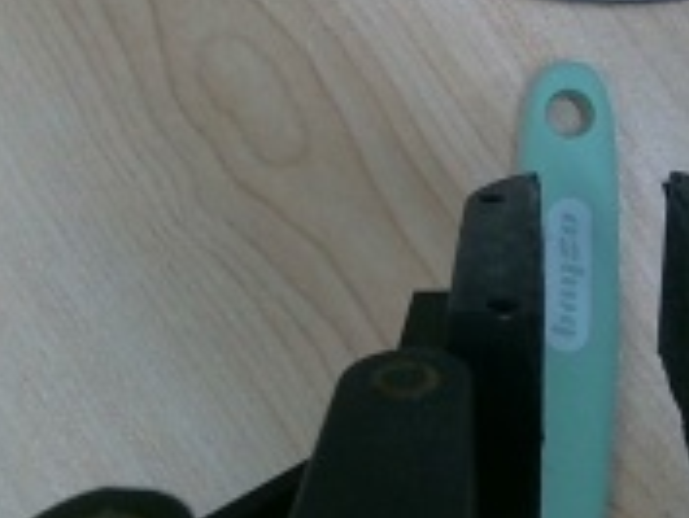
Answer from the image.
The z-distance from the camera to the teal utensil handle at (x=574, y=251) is 0.134 m.
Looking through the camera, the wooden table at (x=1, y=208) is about 0.151 m away.
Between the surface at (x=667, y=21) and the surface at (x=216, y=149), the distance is 0.078 m.
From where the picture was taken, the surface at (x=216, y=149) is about 0.146 m away.
